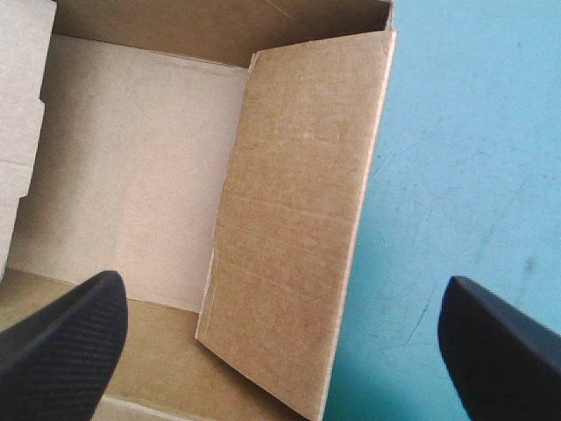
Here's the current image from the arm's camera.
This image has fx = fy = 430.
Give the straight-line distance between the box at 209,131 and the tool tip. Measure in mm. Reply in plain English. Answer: Distance from the fingertips to the box at 209,131: 208 millimetres.
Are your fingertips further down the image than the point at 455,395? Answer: No.
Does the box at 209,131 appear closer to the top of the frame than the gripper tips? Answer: Yes.
